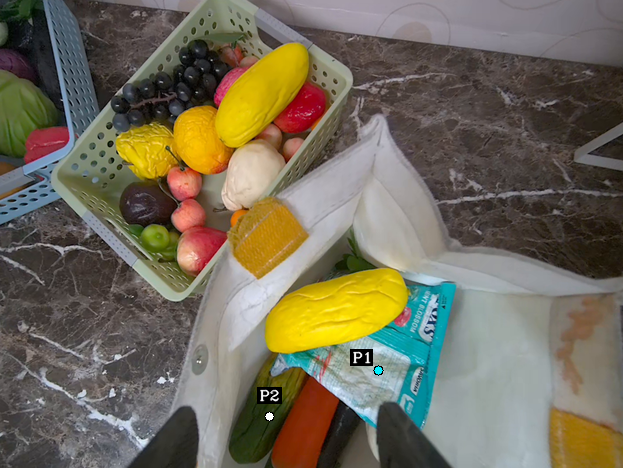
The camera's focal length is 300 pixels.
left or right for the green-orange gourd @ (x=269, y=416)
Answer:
left
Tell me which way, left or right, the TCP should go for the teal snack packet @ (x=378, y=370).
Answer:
right
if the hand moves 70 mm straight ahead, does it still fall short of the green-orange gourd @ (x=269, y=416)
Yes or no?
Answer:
yes
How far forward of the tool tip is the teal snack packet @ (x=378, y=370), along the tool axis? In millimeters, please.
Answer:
~113 mm
